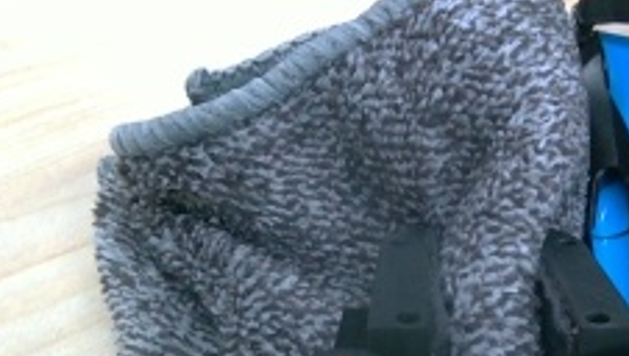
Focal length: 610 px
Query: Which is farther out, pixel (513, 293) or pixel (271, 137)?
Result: pixel (271, 137)
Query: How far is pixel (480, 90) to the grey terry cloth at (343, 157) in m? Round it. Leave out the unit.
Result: 0.02
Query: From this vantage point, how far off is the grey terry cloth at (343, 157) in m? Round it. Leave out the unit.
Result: 0.10
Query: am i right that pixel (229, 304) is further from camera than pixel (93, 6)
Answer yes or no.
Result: no
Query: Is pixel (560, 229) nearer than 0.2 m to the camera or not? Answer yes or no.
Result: yes
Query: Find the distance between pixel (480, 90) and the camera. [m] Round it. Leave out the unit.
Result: 0.09
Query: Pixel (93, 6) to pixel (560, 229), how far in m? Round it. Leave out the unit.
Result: 0.14
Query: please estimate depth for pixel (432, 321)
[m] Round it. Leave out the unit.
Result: 0.07
